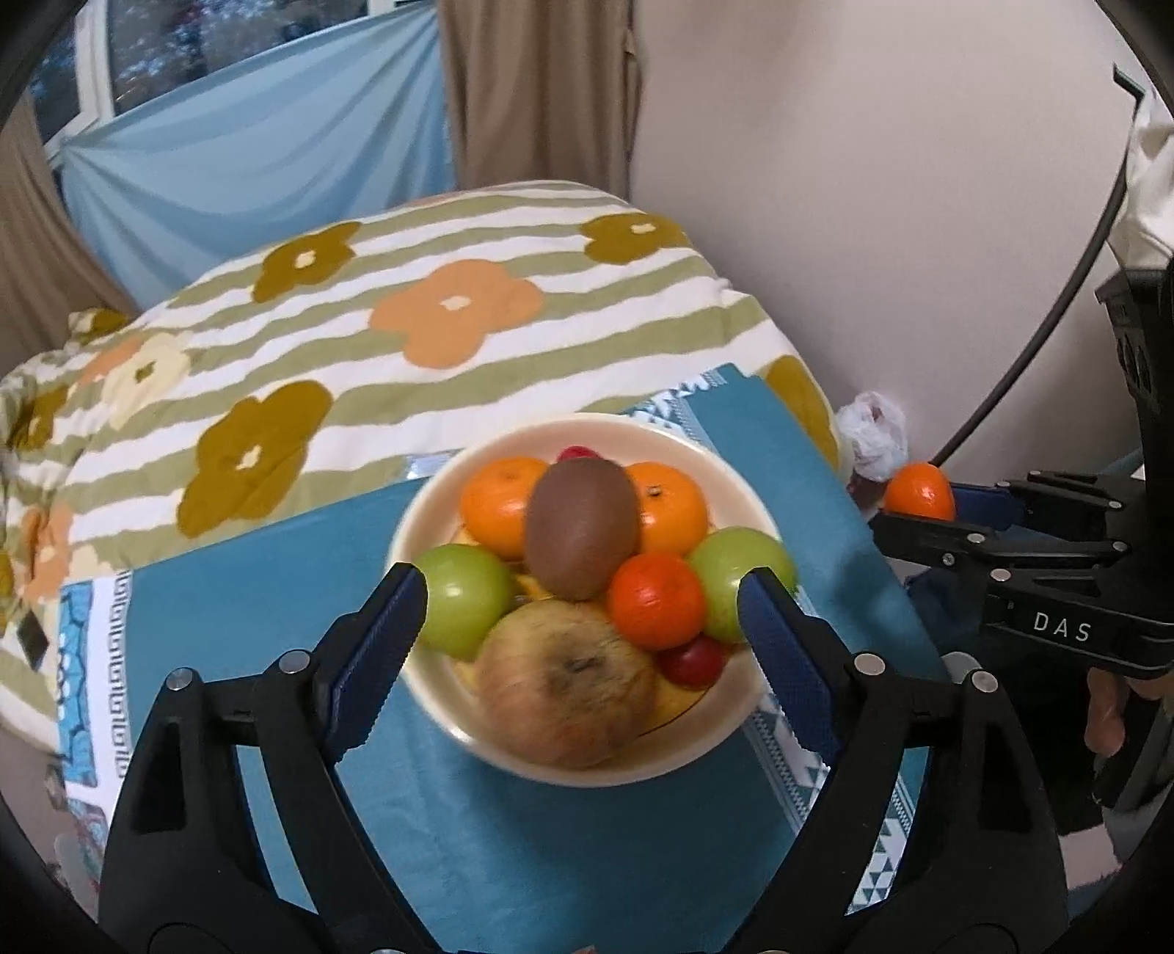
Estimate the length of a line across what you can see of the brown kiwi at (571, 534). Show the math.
Actual size ≈ 5.9 cm
Opposite edges: (535, 578), (625, 470)
Size in pixels = sqrt((625 - 535)^2 + (578 - 470)^2) = 141 px
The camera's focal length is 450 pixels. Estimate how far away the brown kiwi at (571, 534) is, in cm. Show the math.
Depth = focal length * actual size / size in pixels = 450 * 5.9 / 141 = 18.8 cm
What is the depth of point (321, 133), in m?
0.889
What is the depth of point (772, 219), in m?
0.780
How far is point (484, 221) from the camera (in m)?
0.865
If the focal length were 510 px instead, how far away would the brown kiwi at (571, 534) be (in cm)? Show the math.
Depth = focal length * actual size / size in pixels = 510 * 5.9 / 141 = 21.3 cm
